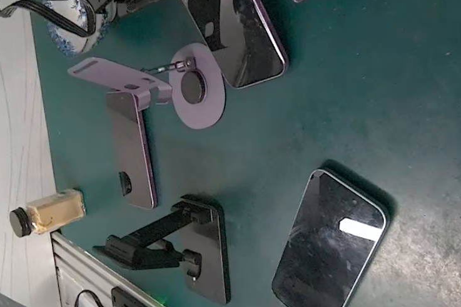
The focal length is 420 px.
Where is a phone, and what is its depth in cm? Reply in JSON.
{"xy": [338, 229], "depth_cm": 35.6}
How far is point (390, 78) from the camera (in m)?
0.308
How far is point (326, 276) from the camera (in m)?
0.375
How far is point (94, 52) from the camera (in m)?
0.589
